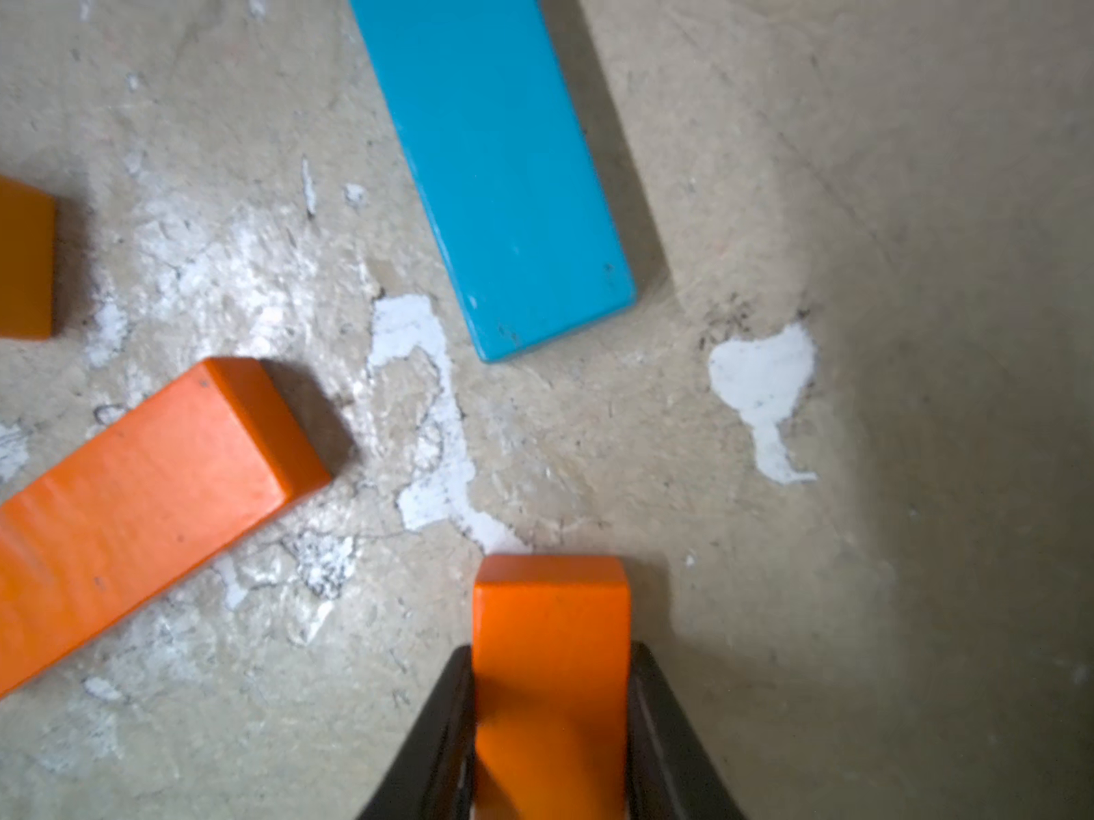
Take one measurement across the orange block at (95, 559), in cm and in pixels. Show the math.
Real size: about 2.8 cm
Edge pixels: (41, 477), (130, 611)
Apparent size = sqrt((130 - 41)^2 + (611 - 477)^2) = 161 px
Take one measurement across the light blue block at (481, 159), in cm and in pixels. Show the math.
Real size: about 2.8 cm
Edge pixels: (415, 183), (578, 125)
Apparent size = sqrt((578 - 415)^2 + (183 - 125)^2) = 173 px
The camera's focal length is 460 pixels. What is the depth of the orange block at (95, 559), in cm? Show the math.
Depth = focal length * real size / apparent size = 460 * 2.8 / 161 = 8.0 cm
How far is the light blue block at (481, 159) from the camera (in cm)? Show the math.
Depth = focal length * real size / apparent size = 460 * 2.8 / 173 = 7.4 cm
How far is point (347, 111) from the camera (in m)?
0.09
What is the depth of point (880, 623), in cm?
9.5
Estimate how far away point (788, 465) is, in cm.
9.3
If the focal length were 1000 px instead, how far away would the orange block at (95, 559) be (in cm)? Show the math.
Depth = focal length * real size / apparent size = 1000 * 2.8 / 161 = 17.4 cm
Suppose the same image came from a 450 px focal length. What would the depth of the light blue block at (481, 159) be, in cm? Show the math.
Depth = focal length * real size / apparent size = 450 * 2.8 / 173 = 7.3 cm
